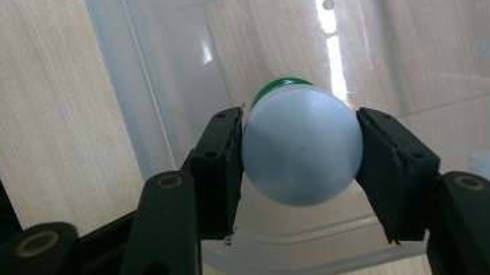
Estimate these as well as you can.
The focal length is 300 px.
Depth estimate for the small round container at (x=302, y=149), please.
8.9 centimetres
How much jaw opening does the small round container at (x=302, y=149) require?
3.8 centimetres
